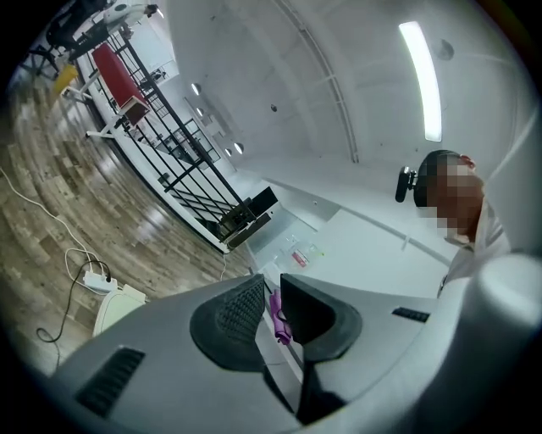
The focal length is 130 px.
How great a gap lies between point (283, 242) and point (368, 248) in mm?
3285

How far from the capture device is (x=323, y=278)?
1.206 m

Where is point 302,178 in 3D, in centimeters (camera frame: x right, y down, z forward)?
(75.5, -81.1, 293.9)

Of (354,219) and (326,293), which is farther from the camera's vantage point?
(354,219)

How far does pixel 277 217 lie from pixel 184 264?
436.2 centimetres

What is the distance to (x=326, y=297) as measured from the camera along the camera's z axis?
0.063 metres

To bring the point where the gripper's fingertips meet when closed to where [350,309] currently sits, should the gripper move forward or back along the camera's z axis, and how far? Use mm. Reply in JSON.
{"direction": "back", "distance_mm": 60}

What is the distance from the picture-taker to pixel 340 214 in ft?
5.844

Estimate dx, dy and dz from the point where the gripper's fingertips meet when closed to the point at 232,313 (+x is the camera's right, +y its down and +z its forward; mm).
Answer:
(-31, 8, -45)

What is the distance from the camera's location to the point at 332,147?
279.0 cm

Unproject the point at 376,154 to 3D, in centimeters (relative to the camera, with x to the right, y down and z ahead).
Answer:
(196.8, -108.1, 187.9)

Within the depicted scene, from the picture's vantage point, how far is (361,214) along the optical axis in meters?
1.588

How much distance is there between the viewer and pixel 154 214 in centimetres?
130.3

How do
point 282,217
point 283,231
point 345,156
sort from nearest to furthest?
point 345,156 → point 283,231 → point 282,217

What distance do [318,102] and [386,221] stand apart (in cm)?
262.1

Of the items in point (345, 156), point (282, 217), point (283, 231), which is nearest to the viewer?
point (345, 156)

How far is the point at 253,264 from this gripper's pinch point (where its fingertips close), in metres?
4.182

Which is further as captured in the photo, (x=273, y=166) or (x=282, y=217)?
(x=282, y=217)

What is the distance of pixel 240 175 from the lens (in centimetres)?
533.4

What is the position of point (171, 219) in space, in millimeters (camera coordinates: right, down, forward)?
(-1459, 109, 1613)

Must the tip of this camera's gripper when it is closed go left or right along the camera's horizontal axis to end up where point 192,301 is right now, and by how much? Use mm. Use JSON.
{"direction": "left", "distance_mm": 52}

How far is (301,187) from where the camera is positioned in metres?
2.713

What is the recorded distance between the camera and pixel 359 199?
5.783 feet

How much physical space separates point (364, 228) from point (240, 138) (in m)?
5.538

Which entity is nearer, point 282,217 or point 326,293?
point 326,293

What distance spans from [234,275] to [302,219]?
10.377 ft

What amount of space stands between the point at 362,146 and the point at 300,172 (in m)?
1.579
